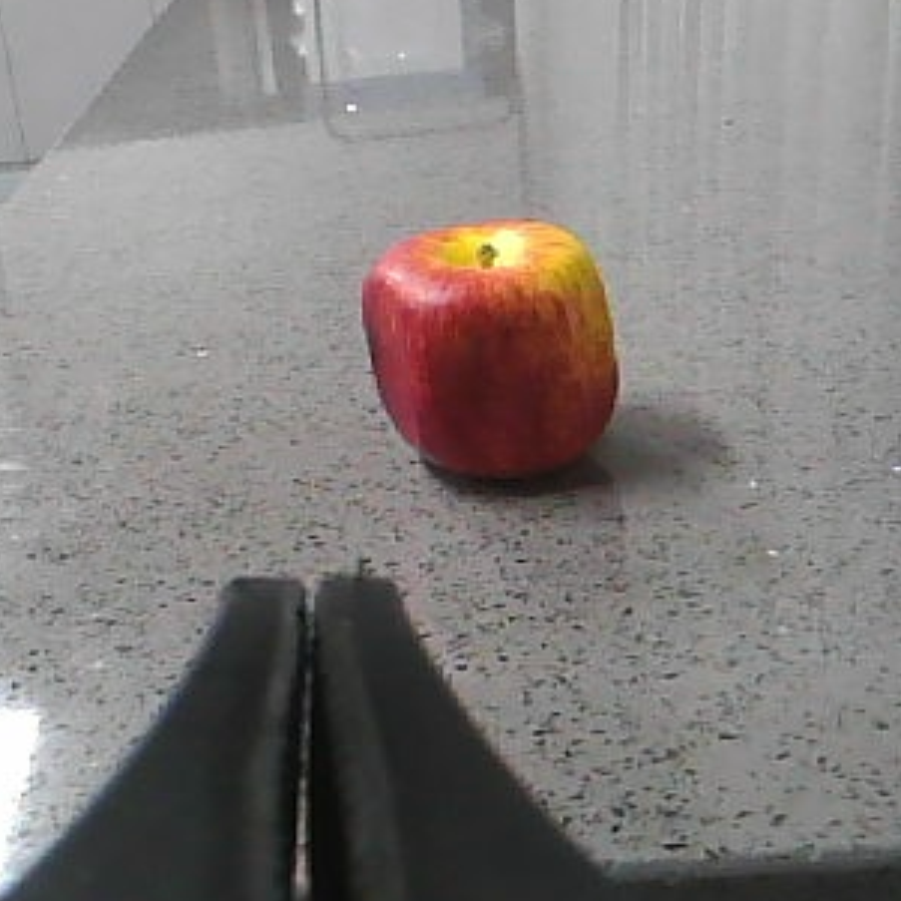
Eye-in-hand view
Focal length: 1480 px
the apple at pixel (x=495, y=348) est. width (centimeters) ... 6.5
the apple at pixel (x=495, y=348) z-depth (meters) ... 0.387
